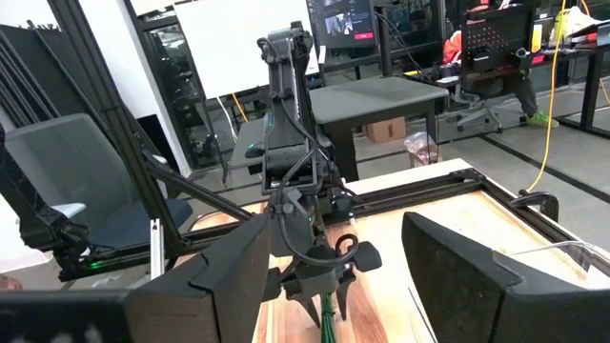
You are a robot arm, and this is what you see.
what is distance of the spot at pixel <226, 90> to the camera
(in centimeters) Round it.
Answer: ~316 centimeters
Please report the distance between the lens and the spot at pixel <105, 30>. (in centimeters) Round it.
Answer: ~291 centimeters
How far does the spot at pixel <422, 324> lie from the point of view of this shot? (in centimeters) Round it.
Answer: ~44 centimeters
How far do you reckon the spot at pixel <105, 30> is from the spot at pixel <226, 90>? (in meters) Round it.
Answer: ~1.24 meters
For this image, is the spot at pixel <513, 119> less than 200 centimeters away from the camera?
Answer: no
